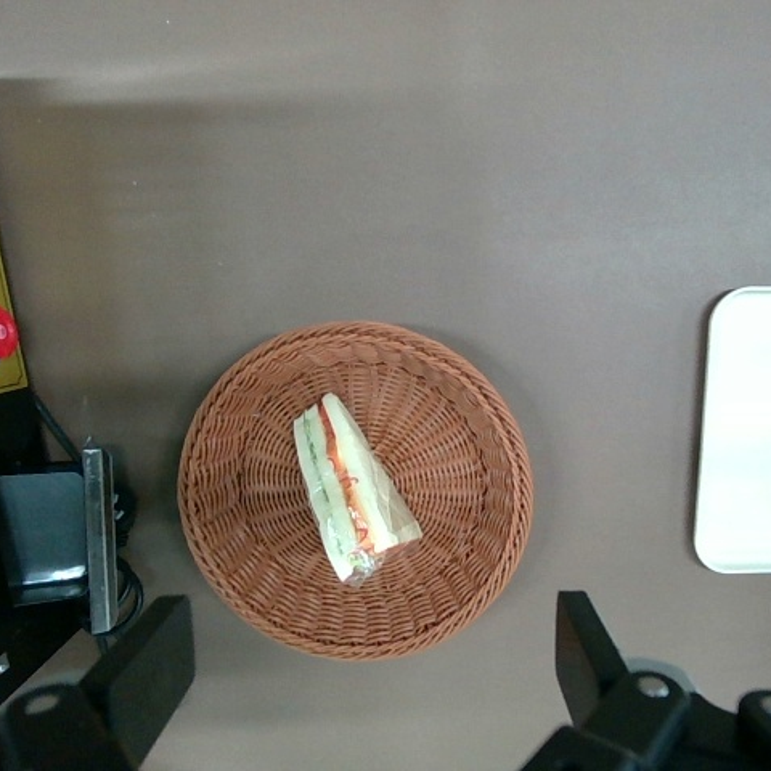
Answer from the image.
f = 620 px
- Measuring x from the photo's centre, increasing to the left, is the round reddish-brown basket at (x=241, y=546)'s horizontal error negative or positive?
(A) negative (B) positive
- (B)
- Is the sandwich in the direction the gripper goes when it moves right in the camera image?
(A) yes (B) no
- (B)
